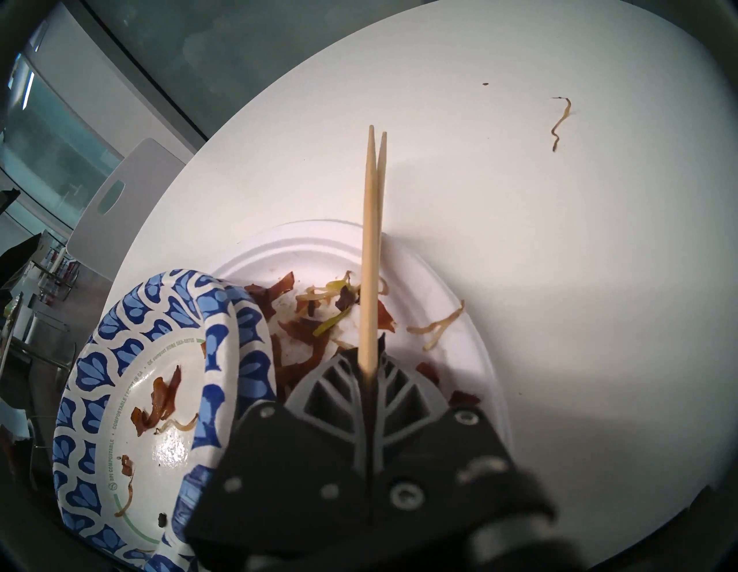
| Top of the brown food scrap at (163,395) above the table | 3 centimeters |
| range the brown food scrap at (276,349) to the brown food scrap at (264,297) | 4 centimeters |
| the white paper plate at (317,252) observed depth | 18 centimeters |
